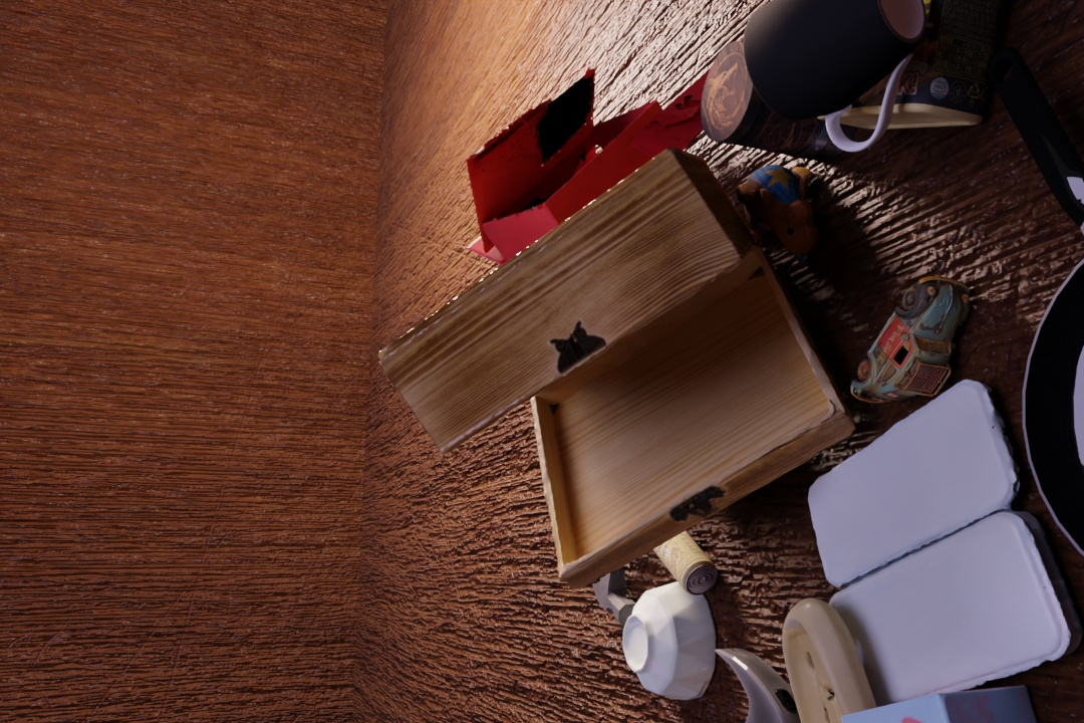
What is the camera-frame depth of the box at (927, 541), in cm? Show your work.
Opposite edges: (906, 417), (1007, 677)
True size across the line of sight ≈ 19.4 cm
Apparent size = √((1007 − 906)² + (677 − 417)²) = 279 px
Focal length ≈ 920 px
Distance from the camera = focal length × true size ÷ apparent size = 920 × 19.4 ÷ 279 = 64.0 cm
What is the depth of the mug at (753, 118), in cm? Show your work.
Opposite edges: (724, 46), (836, 158)
True size across the line of sight ≈ 13.0 cm
Apparent size = √((836 − 724)² + (158 − 46)²) = 158 px
Distance from the camera = focal length × true size ÷ apparent size = 920 × 13.0 ÷ 158 = 75.7 cm
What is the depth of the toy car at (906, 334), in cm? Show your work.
Opposite edges: (956, 280), (878, 403)
True size across the line of sight ≈ 10.1 cm
Apparent size = √((956 − 878)² + (403 − 280)²) = 146 px
Distance from the camera = focal length × true size ÷ apparent size = 920 × 10.1 ÷ 146 = 63.6 cm
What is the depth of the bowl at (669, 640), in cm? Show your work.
Opposite edges: (673, 582), (673, 699)
True size across the line of sight ≈ 11.8 cm
Apparent size = 699 − 582 = 117 px
Distance from the camera = focal length × true size ÷ apparent size = 920 × 11.8 ÷ 117 = 92.8 cm
